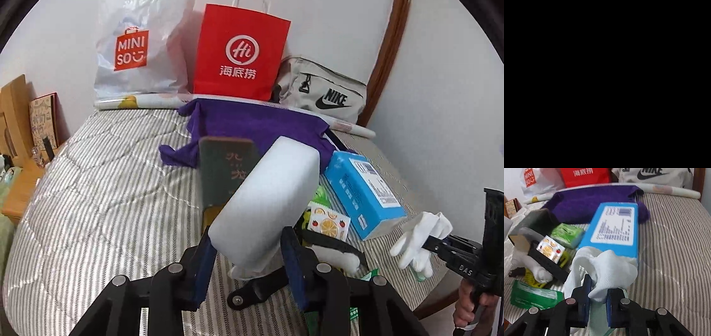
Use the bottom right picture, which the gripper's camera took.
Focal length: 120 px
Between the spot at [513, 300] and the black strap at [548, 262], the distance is 5in.
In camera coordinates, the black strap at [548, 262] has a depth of 8in.
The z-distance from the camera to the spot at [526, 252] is 9in.
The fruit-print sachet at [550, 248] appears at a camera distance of 9in.
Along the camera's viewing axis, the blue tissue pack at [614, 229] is 8in out.
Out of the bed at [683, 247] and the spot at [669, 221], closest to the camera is the bed at [683, 247].
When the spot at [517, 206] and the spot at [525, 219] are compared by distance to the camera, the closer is the spot at [525, 219].
